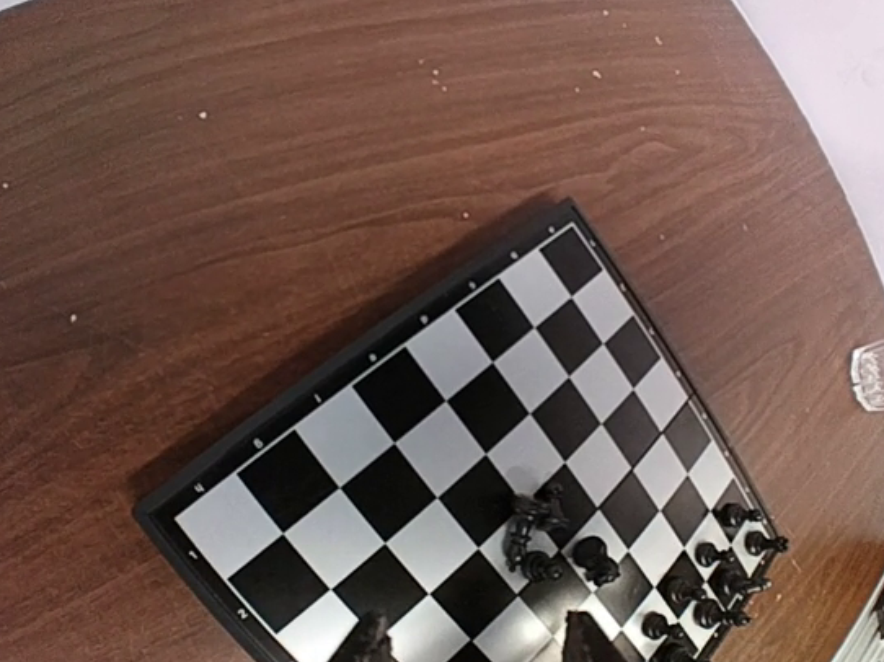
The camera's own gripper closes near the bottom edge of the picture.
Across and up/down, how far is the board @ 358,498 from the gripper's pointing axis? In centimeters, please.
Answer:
5.2 cm left, 6.4 cm down
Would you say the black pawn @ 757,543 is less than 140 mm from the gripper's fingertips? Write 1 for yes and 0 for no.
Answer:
0
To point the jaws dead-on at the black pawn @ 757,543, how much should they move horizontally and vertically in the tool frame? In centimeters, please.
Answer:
18.6 cm right, 16.0 cm down
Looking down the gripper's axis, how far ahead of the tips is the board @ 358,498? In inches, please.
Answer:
around 4.6 in
